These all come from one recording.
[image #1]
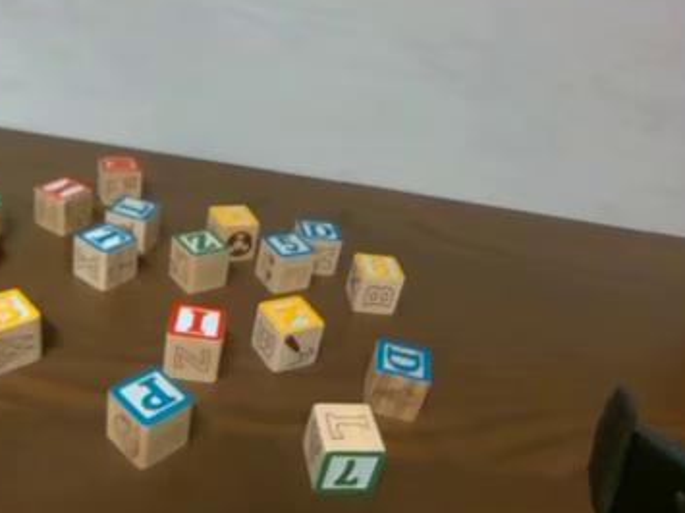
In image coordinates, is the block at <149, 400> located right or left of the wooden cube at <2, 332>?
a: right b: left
a
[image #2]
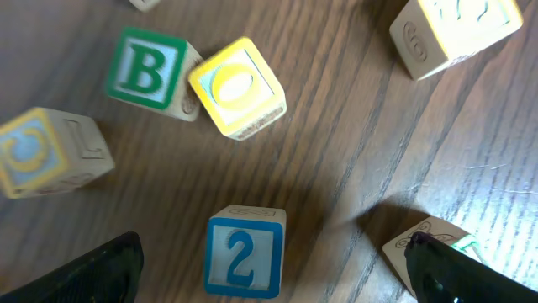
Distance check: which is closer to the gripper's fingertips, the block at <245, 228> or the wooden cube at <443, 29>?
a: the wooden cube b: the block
b
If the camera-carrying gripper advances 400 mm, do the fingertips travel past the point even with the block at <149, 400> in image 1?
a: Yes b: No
a
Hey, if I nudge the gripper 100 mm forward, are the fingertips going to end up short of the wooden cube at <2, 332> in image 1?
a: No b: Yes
b
